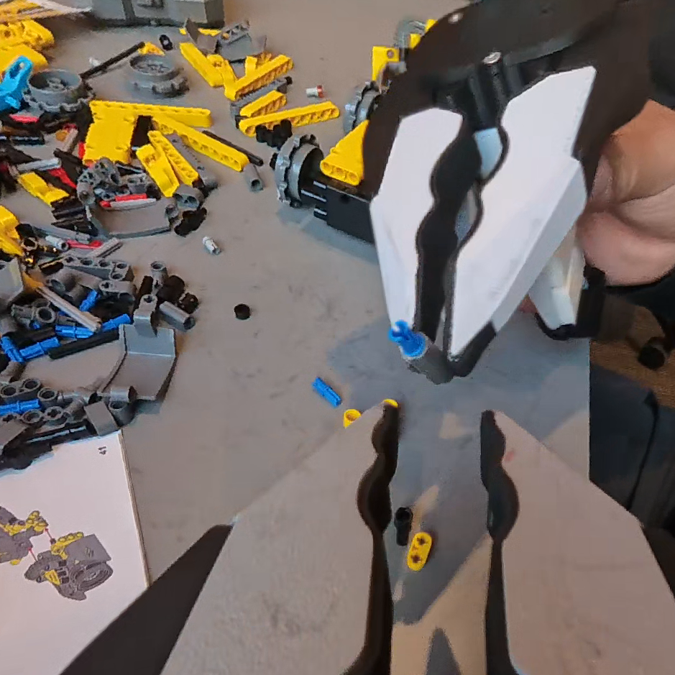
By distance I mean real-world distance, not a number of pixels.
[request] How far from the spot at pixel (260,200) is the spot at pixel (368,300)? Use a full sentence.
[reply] The spot at pixel (368,300) and the spot at pixel (260,200) sit about 104mm from each other.
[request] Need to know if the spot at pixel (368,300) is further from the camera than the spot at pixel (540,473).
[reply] yes
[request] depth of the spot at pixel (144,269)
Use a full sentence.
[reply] The estimated depth of the spot at pixel (144,269) from the camera is 341mm.
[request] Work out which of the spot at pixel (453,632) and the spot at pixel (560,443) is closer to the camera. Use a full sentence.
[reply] Comparing how far the spot at pixel (453,632) and the spot at pixel (560,443) are from the camera, the nearer is the spot at pixel (453,632).
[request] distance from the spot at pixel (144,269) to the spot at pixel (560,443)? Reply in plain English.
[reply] Straight-line distance, the spot at pixel (144,269) to the spot at pixel (560,443): 232mm.
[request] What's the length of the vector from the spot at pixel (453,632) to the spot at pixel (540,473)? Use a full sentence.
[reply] The actual distance between the spot at pixel (453,632) and the spot at pixel (540,473) is close to 129mm.
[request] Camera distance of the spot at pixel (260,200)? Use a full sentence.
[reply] In this image, the depth of the spot at pixel (260,200) is roughly 388mm.
